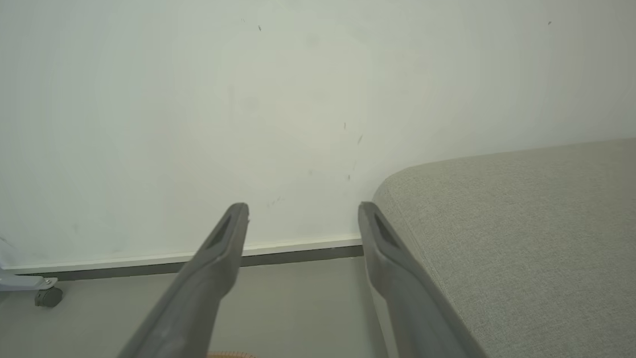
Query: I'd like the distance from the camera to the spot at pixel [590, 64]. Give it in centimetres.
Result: The depth is 56.4cm.
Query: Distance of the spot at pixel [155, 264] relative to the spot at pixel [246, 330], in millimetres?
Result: About 372mm.
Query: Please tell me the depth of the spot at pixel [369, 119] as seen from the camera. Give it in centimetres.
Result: The camera is 62.1cm from the spot at pixel [369, 119].
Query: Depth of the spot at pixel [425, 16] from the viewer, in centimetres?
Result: It's about 53.9cm away.
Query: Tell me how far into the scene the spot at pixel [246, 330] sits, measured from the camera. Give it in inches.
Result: The depth is 24.4in.
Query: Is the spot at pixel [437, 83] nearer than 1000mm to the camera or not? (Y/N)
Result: Y
